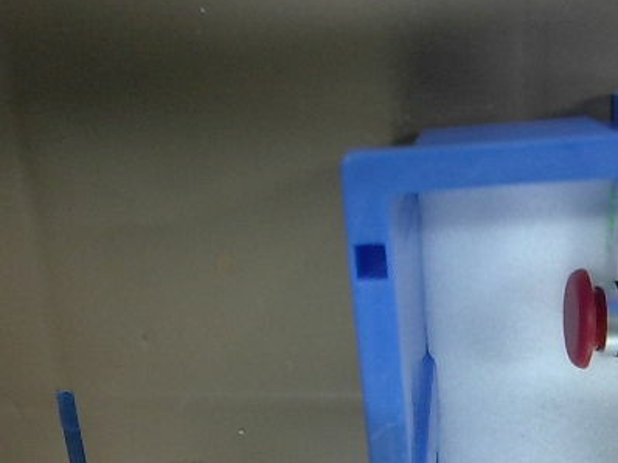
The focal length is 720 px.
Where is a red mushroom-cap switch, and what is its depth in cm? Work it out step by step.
Location: (584, 306)
Opposite edges: (585, 271), (585, 367)
Size in pixels = 367 - 271 = 96 px
Real size ≈ 3.4 cm
Distance from the camera = focal length · real size / size in pixels = 720 · 3.4 / 96 = 25.5 cm
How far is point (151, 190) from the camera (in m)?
0.32
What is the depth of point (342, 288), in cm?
31.7
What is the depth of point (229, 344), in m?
0.33
